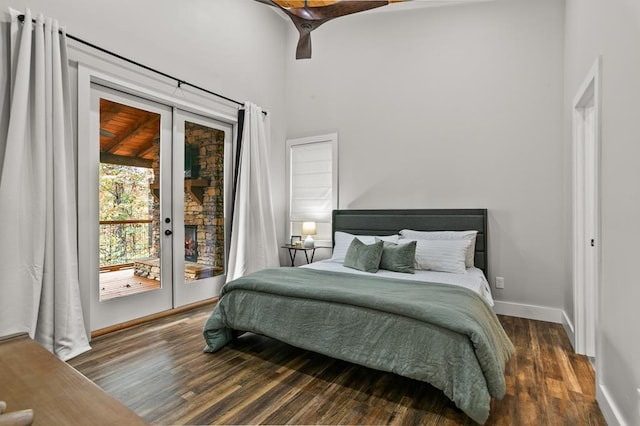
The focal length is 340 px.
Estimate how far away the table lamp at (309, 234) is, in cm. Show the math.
Edge pixels: (309, 221), (309, 248)
True span: about 36.3 cm
Apparent span = 248 - 221 = 27 px
Depth = focal length * true span / apparent span = 340 * 36.3 / 27 = 457.1 cm
